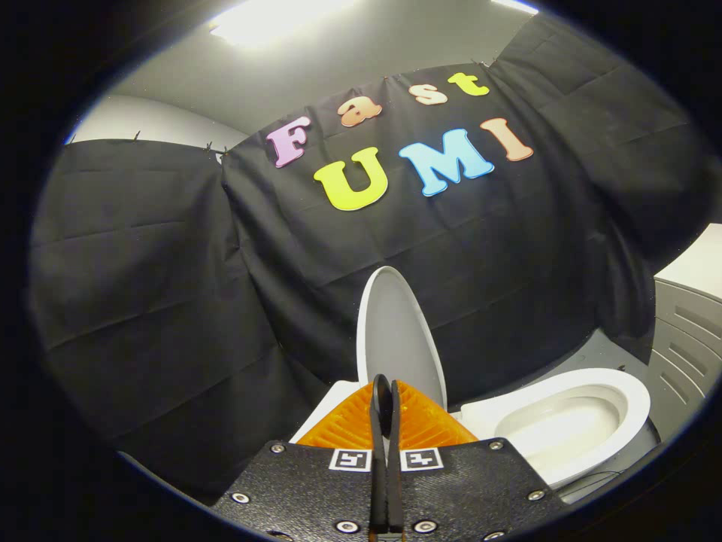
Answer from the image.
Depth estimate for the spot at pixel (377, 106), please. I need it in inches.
about 38.9 in

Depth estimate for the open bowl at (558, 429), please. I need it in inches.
about 10.5 in

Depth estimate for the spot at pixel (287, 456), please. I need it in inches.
about 2.5 in

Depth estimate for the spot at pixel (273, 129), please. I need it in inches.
about 43.3 in

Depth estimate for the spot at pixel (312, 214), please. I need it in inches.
about 40.8 in

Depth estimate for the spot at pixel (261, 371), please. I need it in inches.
about 34.9 in

